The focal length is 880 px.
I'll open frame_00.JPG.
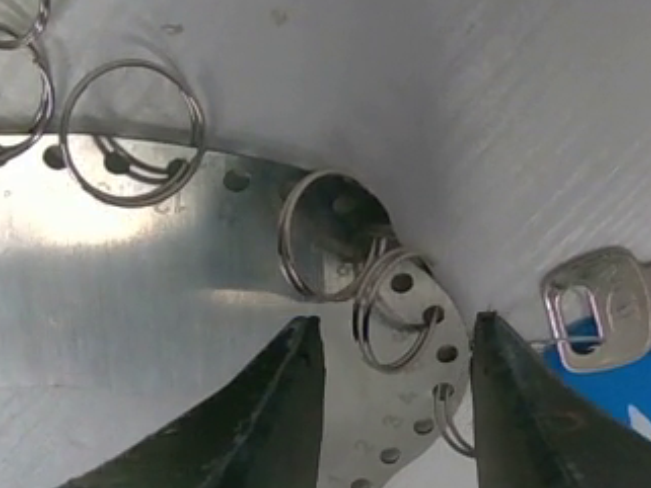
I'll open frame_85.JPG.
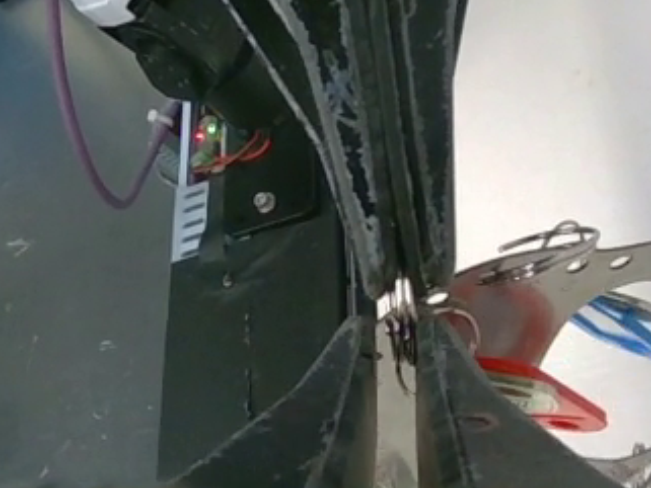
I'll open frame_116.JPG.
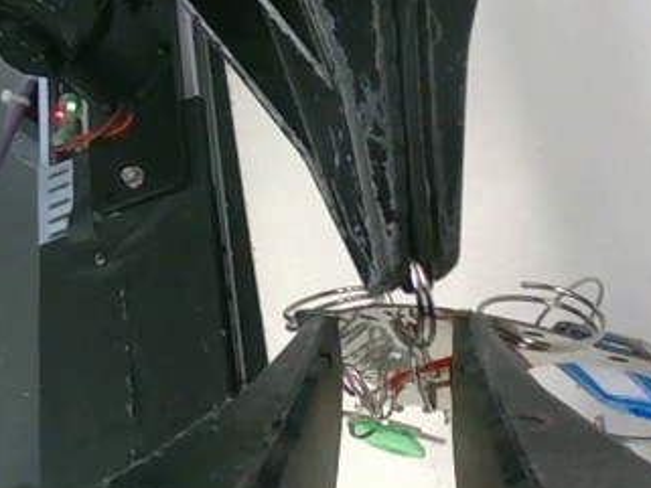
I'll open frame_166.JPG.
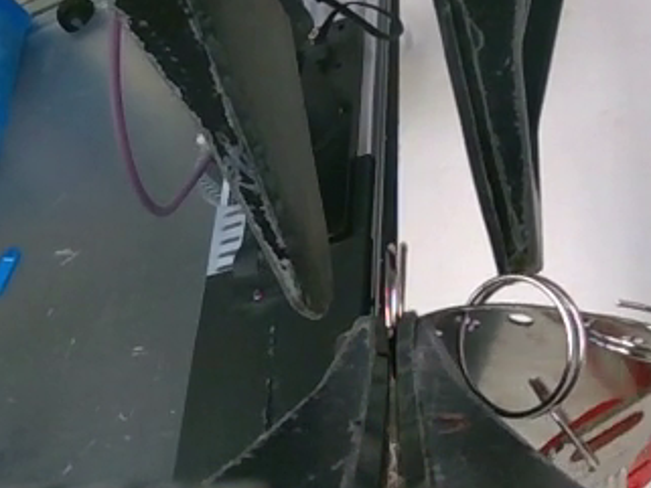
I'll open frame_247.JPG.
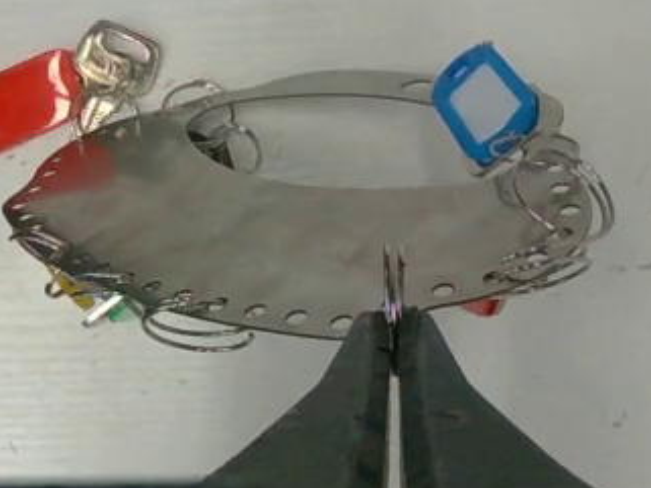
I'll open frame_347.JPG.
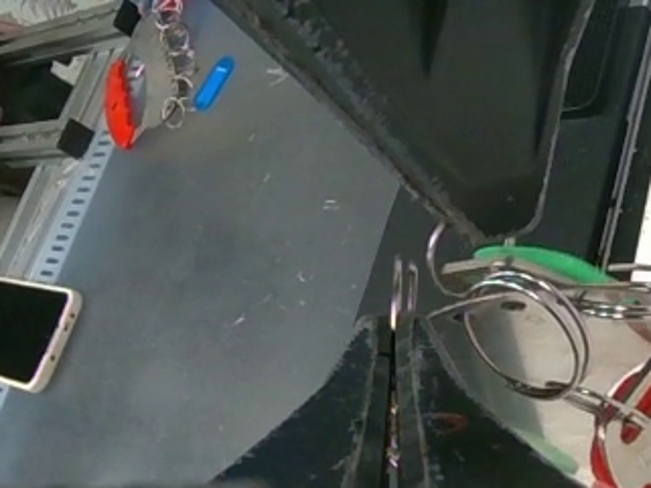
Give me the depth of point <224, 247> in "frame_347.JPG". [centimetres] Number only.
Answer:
58.7
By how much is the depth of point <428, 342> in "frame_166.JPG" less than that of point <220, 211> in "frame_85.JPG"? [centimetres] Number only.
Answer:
46.9
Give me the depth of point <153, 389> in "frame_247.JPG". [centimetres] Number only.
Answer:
28.4
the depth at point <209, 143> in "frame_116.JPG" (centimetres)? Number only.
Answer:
56.4
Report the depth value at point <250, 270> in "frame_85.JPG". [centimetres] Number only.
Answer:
56.3
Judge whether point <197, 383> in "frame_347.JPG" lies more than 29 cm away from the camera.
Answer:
yes
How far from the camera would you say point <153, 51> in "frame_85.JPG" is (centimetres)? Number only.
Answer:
52.1
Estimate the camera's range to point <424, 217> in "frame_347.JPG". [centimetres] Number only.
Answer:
47.6
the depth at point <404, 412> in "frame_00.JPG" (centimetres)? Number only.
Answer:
17.9
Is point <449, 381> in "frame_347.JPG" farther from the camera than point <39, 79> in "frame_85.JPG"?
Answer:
no
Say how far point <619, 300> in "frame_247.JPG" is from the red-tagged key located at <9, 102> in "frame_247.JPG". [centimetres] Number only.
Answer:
20.9
